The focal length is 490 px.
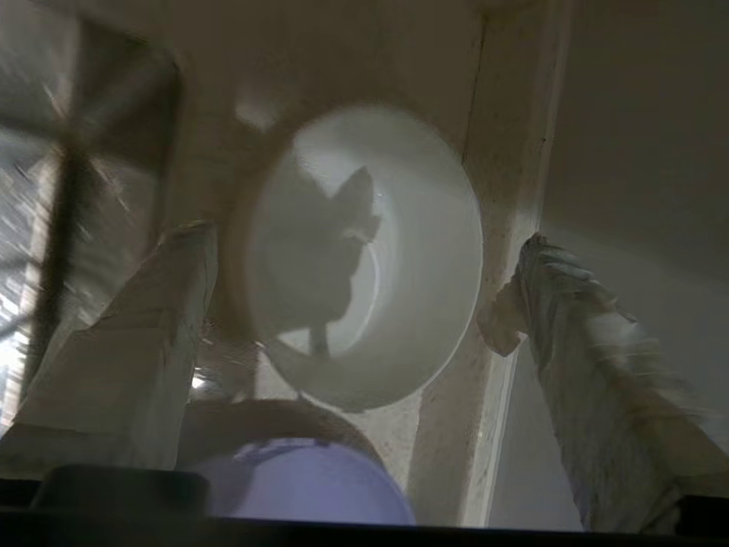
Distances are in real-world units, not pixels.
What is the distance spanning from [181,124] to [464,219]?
140 millimetres

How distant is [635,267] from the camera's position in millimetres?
246

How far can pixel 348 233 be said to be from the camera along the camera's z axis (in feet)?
0.829

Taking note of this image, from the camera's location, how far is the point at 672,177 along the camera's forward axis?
24.1 centimetres

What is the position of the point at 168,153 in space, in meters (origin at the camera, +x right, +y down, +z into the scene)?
(-0.084, -0.052, 0.204)

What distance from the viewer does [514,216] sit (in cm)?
28.4

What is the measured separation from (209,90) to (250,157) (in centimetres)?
3.3

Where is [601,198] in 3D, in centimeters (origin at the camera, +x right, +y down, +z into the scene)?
(12.1, -3.8, 26.2)

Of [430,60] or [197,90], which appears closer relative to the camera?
[197,90]

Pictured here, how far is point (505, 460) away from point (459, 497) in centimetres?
3.5

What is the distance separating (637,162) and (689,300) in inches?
2.82

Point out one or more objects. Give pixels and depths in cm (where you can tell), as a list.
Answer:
- small white bowl [380, 259]: 26.0 cm
- lilac plate [296, 482]

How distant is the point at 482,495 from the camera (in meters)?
0.280

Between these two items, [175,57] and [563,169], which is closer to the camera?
[175,57]

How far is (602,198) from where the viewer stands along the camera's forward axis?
0.861 feet

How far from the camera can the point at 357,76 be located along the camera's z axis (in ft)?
0.846

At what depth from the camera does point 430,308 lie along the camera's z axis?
25.4 cm
